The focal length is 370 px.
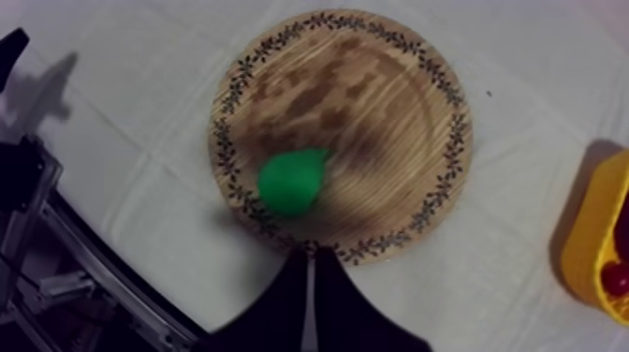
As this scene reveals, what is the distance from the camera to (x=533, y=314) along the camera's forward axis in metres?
0.385

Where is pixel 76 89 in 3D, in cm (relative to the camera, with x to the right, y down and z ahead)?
(-36.0, -12.8, 42.8)

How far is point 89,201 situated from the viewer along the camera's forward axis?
16.29 inches

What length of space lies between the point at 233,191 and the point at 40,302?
354 mm

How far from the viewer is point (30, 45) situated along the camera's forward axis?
0.439 metres

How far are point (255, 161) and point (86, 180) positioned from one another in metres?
0.246

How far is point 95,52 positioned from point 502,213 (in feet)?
1.938

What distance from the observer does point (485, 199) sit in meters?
0.400

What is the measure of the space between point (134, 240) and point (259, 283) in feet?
0.556

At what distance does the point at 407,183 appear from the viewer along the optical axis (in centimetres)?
39.8

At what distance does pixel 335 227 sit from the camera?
0.393 meters

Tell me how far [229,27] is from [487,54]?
1.091 ft

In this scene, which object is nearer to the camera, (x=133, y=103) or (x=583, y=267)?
(x=583, y=267)

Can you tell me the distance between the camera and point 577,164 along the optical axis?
0.402m

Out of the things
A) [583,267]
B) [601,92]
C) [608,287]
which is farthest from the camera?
[601,92]

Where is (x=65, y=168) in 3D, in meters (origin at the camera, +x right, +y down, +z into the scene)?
(-0.365, -0.013, 0.419)

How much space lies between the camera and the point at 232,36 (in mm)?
426

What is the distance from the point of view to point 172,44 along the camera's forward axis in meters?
0.428

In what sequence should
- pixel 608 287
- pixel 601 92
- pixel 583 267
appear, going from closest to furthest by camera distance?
pixel 583 267 → pixel 608 287 → pixel 601 92

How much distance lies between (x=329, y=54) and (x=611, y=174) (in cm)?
37.2

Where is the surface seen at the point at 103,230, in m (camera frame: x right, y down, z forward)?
(-0.289, 0.070, 0.409)

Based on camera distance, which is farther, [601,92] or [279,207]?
[601,92]
